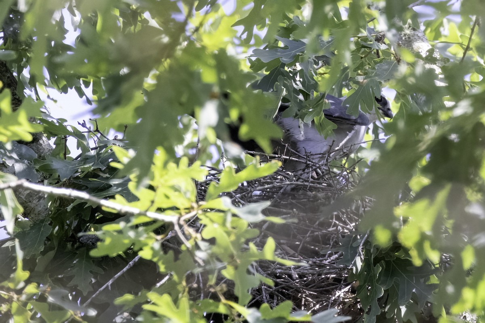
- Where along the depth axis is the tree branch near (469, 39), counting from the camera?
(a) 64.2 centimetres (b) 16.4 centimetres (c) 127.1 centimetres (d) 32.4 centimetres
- (c) 127.1 centimetres
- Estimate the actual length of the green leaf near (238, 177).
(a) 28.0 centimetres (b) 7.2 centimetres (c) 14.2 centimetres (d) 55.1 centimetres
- (c) 14.2 centimetres
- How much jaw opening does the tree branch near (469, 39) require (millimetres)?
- 7 millimetres
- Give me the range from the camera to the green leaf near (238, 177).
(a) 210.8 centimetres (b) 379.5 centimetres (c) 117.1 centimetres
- (c) 117.1 centimetres
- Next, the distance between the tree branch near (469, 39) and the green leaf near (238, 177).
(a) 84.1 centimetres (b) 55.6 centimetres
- (b) 55.6 centimetres
